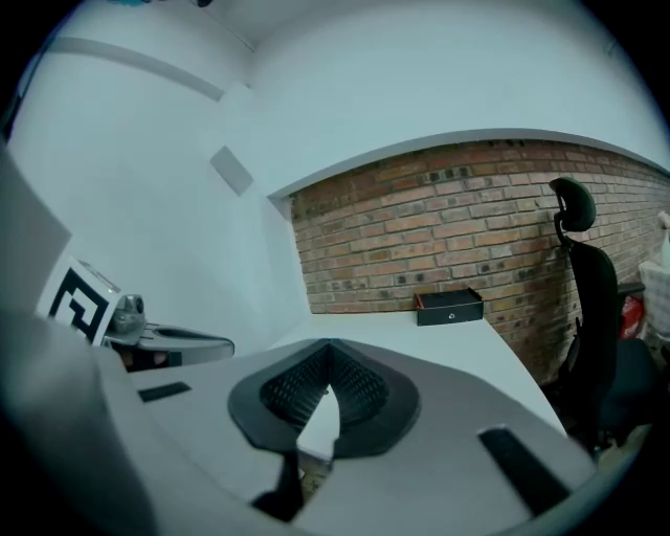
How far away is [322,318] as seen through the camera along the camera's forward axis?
787mm

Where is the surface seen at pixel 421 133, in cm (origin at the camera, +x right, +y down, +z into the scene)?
(31.0, -46.2, 42.3)

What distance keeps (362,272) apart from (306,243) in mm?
340

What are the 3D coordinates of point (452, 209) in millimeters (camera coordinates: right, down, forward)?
(491, -224, 546)

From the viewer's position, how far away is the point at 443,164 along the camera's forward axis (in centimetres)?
52.9

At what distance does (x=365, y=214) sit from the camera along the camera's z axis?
2.285ft

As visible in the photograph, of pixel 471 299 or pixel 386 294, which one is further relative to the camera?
pixel 386 294

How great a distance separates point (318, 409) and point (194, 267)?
64.3 centimetres

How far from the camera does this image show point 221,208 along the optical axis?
639 millimetres

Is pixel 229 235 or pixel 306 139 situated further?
pixel 229 235

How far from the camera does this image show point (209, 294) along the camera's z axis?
0.548 metres

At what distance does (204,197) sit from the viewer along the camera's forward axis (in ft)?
1.852

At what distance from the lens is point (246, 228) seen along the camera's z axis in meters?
0.725

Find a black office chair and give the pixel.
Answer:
(586, 304)

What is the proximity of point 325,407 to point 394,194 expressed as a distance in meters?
0.769

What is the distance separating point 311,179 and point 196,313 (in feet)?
2.419

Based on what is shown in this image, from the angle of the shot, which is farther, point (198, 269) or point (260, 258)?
point (260, 258)

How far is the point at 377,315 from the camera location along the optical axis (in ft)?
2.275
